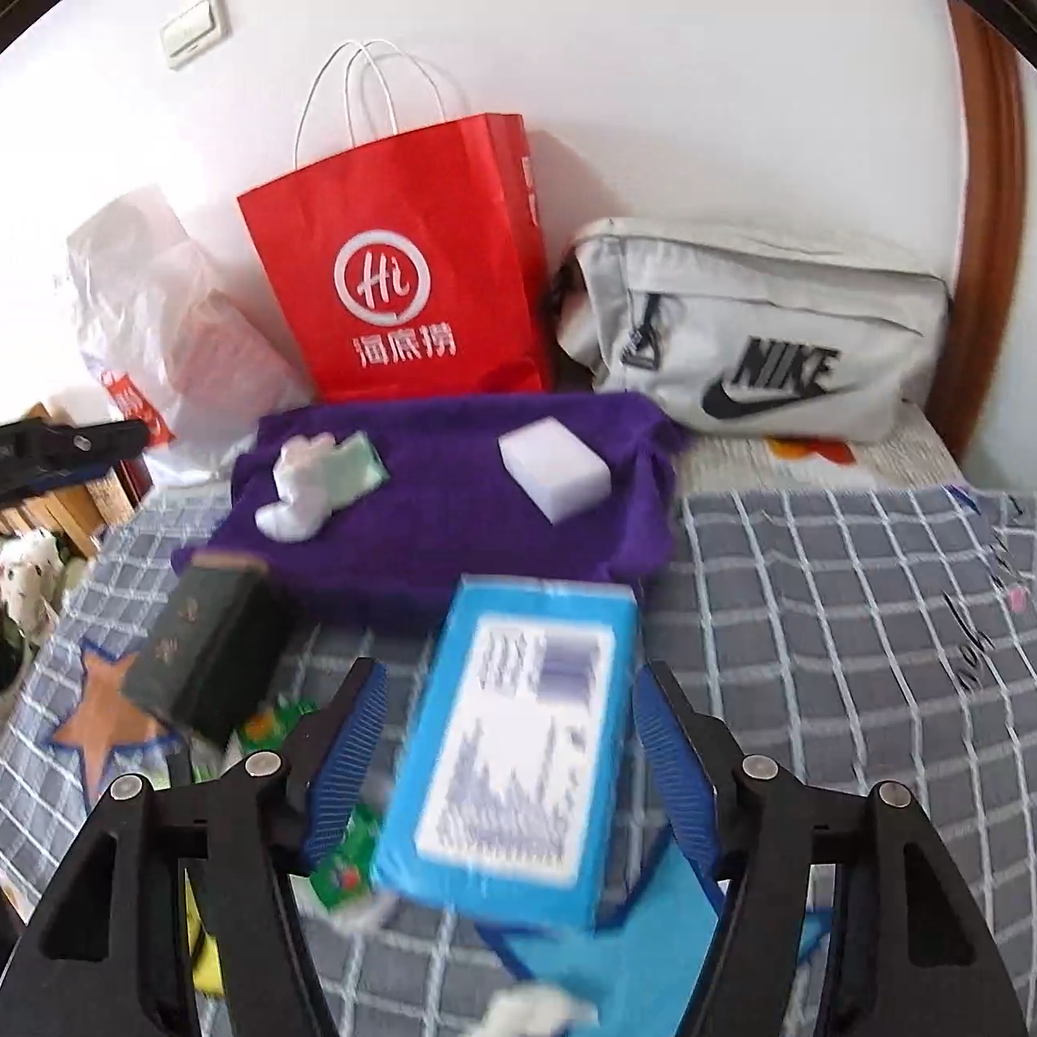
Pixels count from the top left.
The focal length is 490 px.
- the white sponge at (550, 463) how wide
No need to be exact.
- ~2 in
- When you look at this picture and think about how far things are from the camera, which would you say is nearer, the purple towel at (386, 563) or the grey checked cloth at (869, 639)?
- the grey checked cloth
